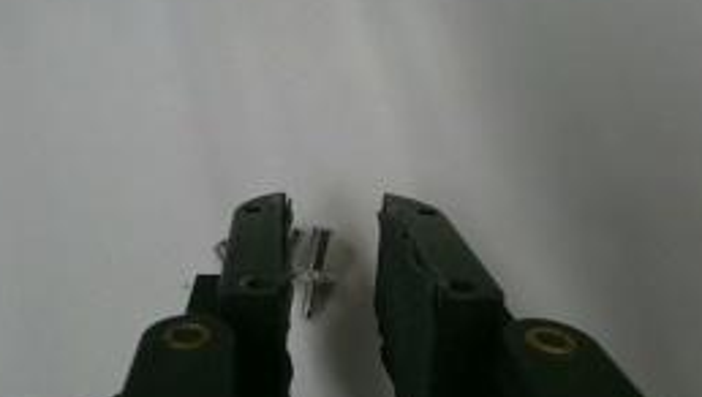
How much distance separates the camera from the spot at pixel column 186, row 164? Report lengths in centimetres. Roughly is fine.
About 14 cm
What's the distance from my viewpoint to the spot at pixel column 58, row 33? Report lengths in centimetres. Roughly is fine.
About 15 cm
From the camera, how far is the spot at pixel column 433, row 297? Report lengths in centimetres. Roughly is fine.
About 7 cm
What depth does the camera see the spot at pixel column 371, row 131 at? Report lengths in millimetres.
About 138 mm
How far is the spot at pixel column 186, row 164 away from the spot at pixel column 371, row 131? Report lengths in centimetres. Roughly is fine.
About 4 cm
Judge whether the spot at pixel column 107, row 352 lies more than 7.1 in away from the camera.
No
